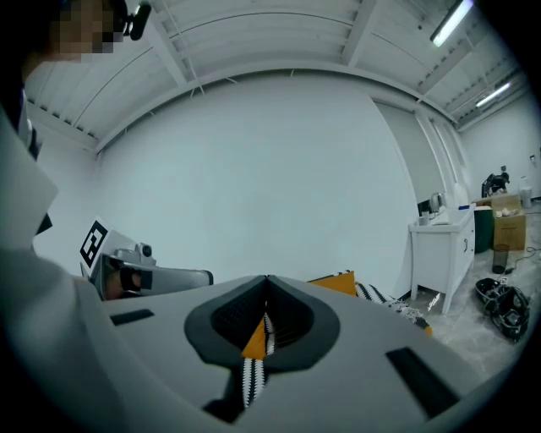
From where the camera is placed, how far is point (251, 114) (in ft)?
3.37

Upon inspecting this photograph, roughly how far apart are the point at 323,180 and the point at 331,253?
0.57 m

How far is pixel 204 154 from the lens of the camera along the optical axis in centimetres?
100.5

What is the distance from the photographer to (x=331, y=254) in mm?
895

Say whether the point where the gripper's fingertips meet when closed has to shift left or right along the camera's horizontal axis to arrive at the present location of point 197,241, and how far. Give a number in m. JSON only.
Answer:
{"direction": "left", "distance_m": 0.559}

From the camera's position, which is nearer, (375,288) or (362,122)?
(375,288)

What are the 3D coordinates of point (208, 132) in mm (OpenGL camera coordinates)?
(-570, 787, -1027)

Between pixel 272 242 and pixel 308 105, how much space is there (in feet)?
4.46

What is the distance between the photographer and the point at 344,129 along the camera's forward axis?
3.226 ft

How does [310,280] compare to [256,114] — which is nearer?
[310,280]

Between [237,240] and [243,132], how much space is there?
0.93 metres

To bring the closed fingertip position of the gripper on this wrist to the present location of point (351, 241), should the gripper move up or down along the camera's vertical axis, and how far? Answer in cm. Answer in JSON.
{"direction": "down", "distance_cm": 16.0}

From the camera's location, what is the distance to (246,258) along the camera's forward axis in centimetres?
91.1

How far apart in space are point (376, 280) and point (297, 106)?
70.23 inches

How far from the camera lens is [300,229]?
3.023ft

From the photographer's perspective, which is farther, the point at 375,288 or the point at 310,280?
the point at 310,280

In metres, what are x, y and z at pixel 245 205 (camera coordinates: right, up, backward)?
(-0.171, 0.073, -0.950)

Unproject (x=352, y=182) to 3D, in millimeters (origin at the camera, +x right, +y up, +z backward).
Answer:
(712, 273, -938)

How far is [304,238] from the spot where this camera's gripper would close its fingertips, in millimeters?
863

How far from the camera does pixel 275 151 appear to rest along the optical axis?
98.1 cm

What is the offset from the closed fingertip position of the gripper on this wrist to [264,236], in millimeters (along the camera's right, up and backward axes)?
(-23, -106, -818)

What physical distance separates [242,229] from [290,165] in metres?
0.63

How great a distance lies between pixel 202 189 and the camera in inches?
38.34

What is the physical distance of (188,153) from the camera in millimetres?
1014

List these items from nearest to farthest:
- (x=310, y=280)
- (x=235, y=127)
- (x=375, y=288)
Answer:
(x=375, y=288)
(x=310, y=280)
(x=235, y=127)

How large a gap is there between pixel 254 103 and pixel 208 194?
3.352 feet

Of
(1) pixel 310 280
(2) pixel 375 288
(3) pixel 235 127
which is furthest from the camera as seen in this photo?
(3) pixel 235 127
